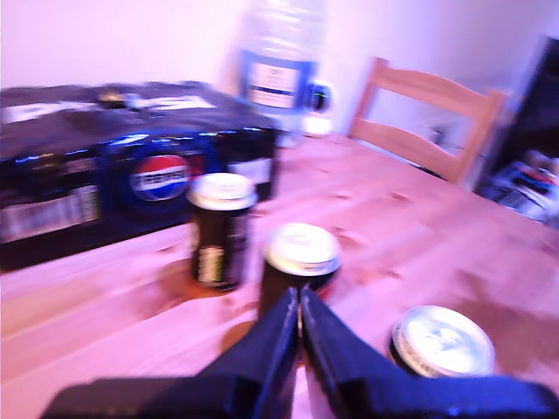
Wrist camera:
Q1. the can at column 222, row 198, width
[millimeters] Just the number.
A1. 55

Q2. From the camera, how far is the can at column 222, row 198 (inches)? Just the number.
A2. 14.6

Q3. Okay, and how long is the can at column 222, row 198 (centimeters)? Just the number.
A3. 12.1

